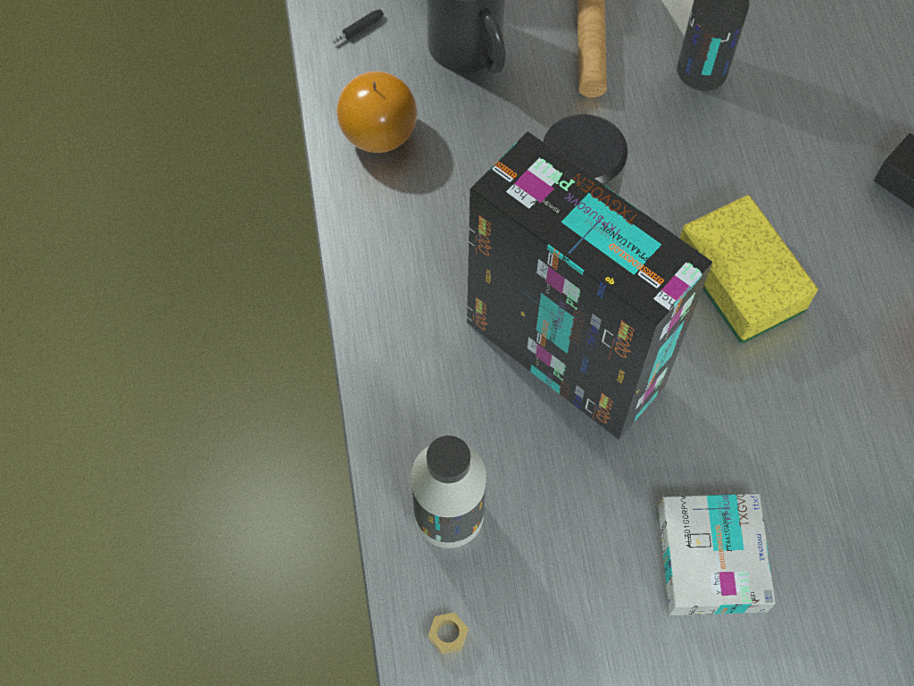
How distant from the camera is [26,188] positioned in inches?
85.91

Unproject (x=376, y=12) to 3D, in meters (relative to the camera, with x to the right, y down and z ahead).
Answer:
(-0.074, -0.303, 1.174)

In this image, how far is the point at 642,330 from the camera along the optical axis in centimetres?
84.0

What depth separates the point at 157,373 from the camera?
2.037m

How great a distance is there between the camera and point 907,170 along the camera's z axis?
1077 mm

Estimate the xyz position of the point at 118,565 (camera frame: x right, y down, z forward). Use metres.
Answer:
(-0.504, 0.332, 1.905)

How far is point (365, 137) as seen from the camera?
107.9 cm

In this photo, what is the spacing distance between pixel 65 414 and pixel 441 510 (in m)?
1.272

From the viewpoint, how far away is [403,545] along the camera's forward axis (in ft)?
3.189

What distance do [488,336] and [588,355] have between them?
13.1 centimetres

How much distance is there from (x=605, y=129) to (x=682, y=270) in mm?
193

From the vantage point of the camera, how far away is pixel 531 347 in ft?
3.256

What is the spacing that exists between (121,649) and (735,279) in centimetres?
119.7

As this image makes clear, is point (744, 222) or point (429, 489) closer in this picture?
point (429, 489)

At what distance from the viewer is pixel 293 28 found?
3.867ft

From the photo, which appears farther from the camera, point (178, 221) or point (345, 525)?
point (178, 221)

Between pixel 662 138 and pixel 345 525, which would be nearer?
pixel 662 138
